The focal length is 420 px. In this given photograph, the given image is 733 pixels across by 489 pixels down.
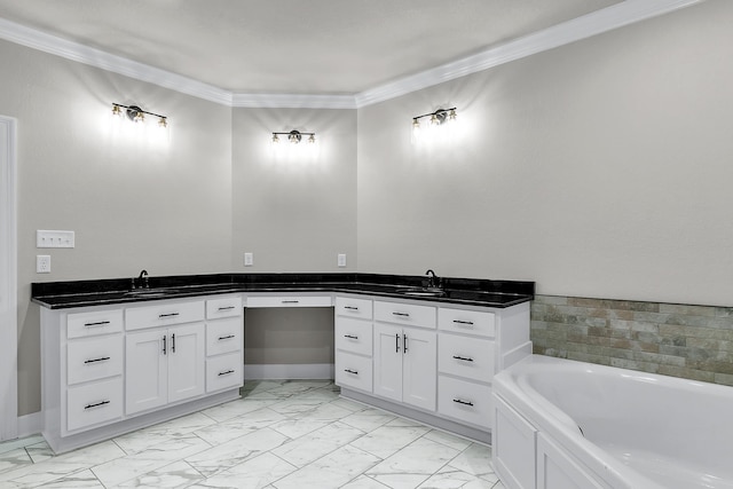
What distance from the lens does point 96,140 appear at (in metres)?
3.19

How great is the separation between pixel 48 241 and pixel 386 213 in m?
2.62

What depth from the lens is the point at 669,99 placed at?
96.1 inches

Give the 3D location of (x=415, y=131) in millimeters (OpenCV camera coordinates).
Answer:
(433, -1008, 3715)

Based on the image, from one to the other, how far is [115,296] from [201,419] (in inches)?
42.8

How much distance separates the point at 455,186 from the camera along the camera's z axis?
3.46m

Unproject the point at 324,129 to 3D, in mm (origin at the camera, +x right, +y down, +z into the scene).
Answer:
(-411, -1126, 4105)

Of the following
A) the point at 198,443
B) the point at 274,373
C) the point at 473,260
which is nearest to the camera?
the point at 198,443

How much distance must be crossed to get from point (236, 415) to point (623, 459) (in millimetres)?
2513

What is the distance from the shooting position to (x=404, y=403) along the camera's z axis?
3055 millimetres

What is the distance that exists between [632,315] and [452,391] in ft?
3.94

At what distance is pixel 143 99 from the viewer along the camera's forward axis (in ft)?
11.5

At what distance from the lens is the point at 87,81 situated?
3.15 metres

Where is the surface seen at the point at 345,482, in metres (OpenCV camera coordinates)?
(-0.11, 1.27, 2.22)

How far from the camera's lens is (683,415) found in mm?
2080

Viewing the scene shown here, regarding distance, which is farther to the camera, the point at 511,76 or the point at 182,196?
the point at 182,196

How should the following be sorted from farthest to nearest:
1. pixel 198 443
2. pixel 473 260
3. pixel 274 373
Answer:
pixel 274 373
pixel 473 260
pixel 198 443

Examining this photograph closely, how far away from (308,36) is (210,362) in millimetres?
2565

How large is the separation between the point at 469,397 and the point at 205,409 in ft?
6.66

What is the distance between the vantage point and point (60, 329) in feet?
8.40

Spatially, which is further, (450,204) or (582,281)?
(450,204)

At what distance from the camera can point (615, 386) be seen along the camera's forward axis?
7.57ft
